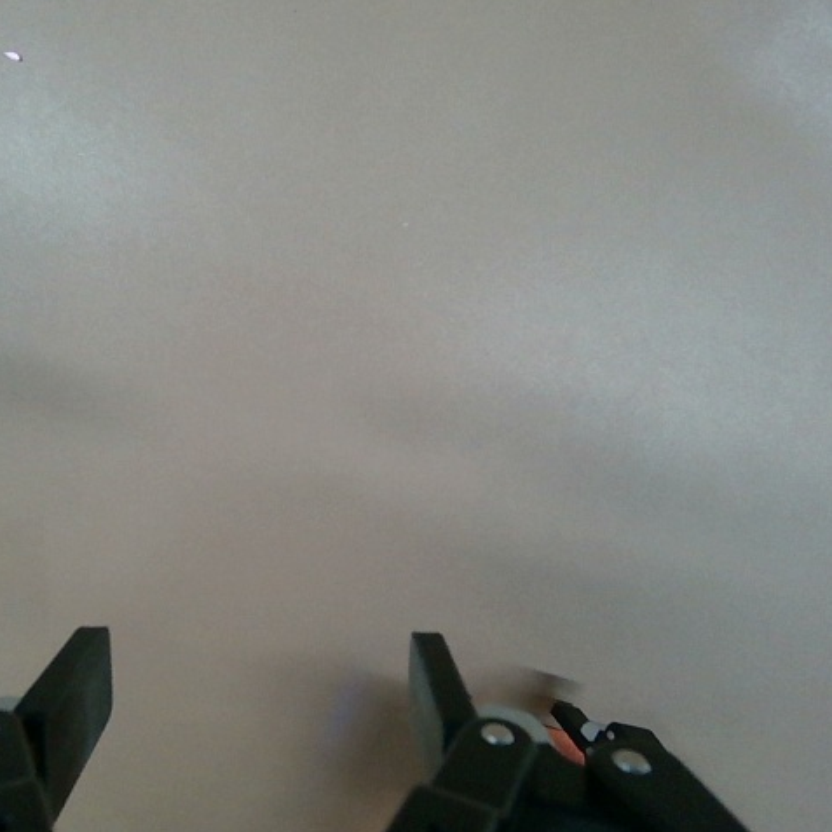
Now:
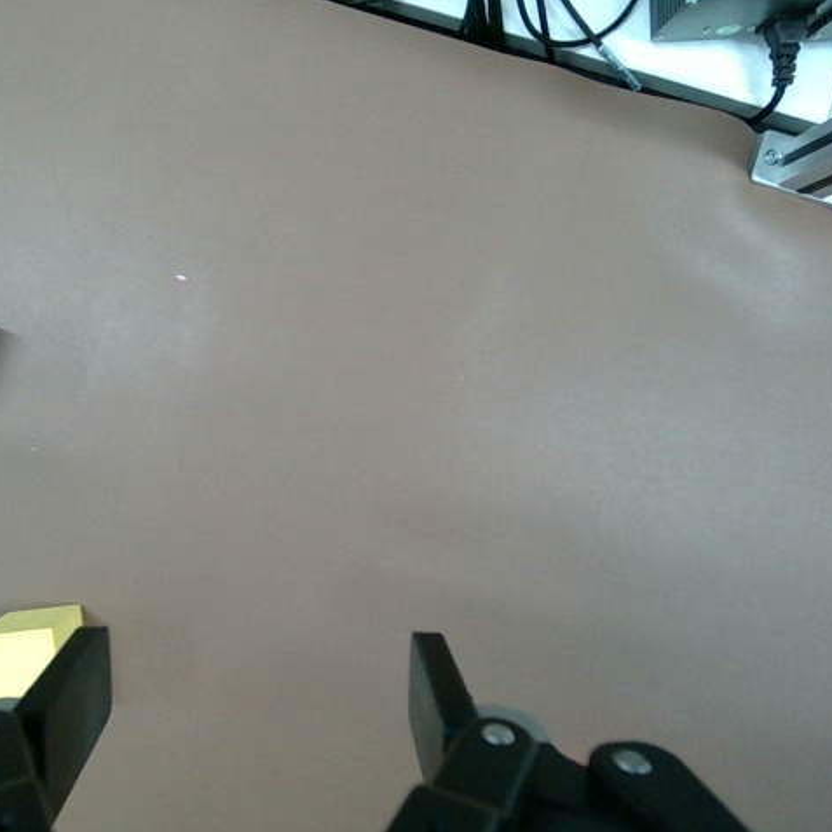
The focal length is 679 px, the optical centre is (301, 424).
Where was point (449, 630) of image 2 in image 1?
[367, 556]
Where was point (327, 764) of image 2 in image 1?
[208, 707]
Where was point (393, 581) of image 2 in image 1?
[299, 492]
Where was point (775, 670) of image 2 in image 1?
[766, 619]
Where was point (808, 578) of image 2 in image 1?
[826, 511]
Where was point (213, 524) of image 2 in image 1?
[64, 408]
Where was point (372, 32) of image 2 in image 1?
out of view
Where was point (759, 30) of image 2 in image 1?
out of view
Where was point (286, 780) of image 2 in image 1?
[159, 723]
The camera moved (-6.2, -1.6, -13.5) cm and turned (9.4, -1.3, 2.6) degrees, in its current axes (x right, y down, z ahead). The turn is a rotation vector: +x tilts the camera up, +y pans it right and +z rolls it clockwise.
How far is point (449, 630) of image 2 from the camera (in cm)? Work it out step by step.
Same point in image 1: (367, 556)
Lens distortion: small
With the camera's turn undone = (367, 556) rotated by (-9.4, 1.3, -2.6) degrees = (395, 673)
Parallax in x = 395 - 449 = -54 px
Pixels from centre = 395 - 301 = 94 px
Depth = (focal length × move right - pixels from centre × move ahead) / parallax = (679 × (-6.2) - 94 × (-13.5)) / (-54) = (-4209.8 - (-1269)) / (-54) = -2940.8 / (-54) = 54.5 cm
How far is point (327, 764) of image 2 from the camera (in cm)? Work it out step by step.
Same point in image 1: (208, 707)
Lens distortion: small
With the camera's turn undone = (208, 707) rotated by (-9.4, 1.3, -2.6) degrees = (233, 852)
Parallax in x = 233 - 327 = -94 px
Pixels from centre = 233 - 301 = -68 px
Depth = (focal length × move right - pixels from centre × move ahead) / parallax = (679 × (-6.2) - (-68) × (-13.5)) / (-94) = (-4209.8 - 918) / (-94) = -5127.8 / (-94) = 54.6 cm
